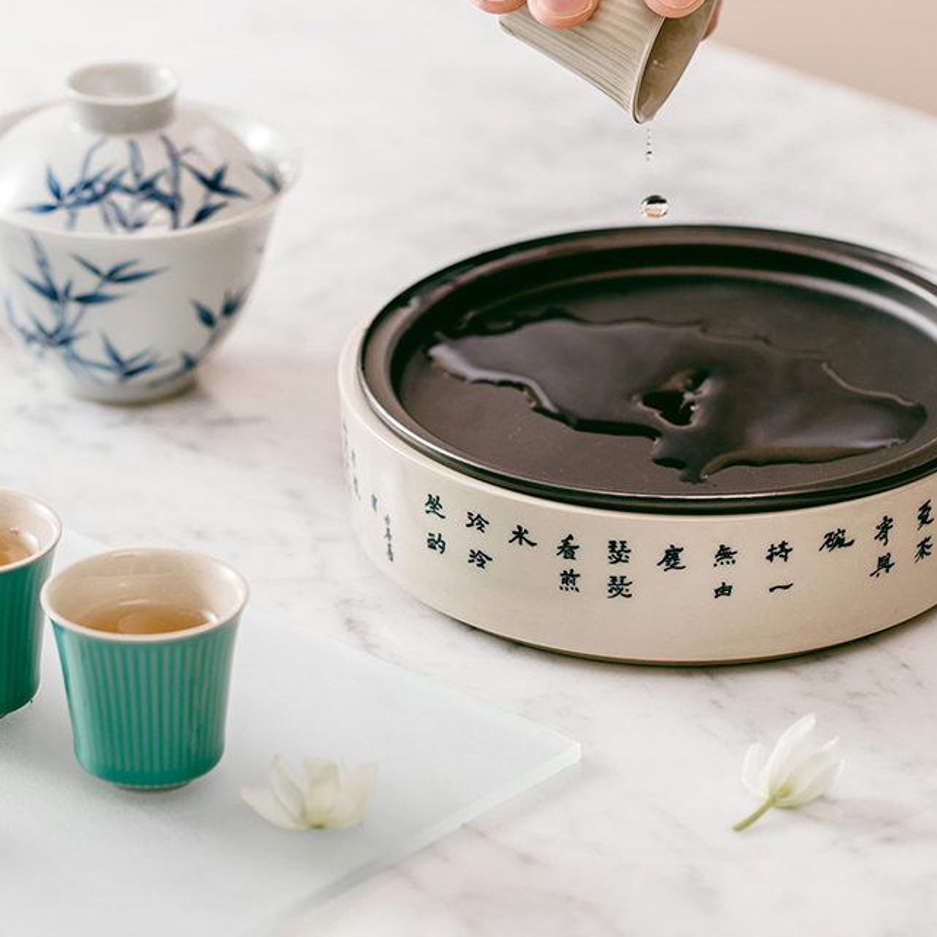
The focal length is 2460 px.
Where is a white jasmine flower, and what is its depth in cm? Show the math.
Location: (314, 796)
Endpoints: (244, 800), (372, 791)
Span in pixels = √((372 − 244)² + (800 − 791)²) = 128 px
Real span ≈ 3.2 cm
Depth = focal length × real span ÷ span in pixels = 2460 × 3.2 ÷ 128 = 61.5 cm
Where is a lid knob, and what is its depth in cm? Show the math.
Location: (123, 97)
Endpoints: (69, 98), (177, 92)
Span in pixels = √((177 − 69)² + (98 − 92)²) = 108 px
Real span ≈ 3.4 cm
Depth = focal length × real span ÷ span in pixels = 2460 × 3.4 ÷ 108 = 77.4 cm
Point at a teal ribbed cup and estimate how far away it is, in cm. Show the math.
Location: (148, 672)
Endpoints: (142, 549), (151, 788)
Span in pixels = √((151 − 142)² + (788 − 549)²) = 239 px
Real span ≈ 5.9 cm
Depth = focal length × real span ÷ span in pixels = 2460 × 5.9 ÷ 239 = 60.7 cm
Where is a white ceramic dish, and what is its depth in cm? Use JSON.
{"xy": [638, 514], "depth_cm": 65.1}
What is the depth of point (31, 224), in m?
0.76
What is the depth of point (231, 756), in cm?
63.7
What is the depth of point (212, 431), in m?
0.81
